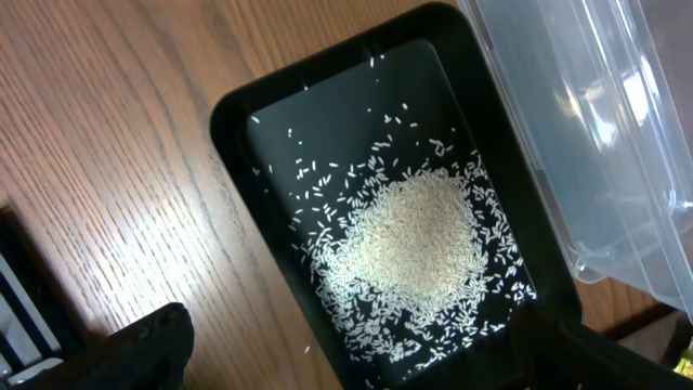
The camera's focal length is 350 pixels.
Relative to the camera, the spot at pixel column 107, row 161 sits at a depth of 246mm.
The spot at pixel column 35, row 42 lies at roughly 234mm from the camera.
The depth gap between the spot at pixel column 243, row 90 and the farther spot at pixel column 417, row 133 is 43mm.
The depth of the spot at pixel column 418, row 270 is 279mm.
The actual distance between the spot at pixel column 164, row 204 and the spot at pixel column 35, row 42 is close to 134mm.
The actual distance between the spot at pixel column 198, row 337 and the spot at pixel column 418, row 270 is close to 177mm.
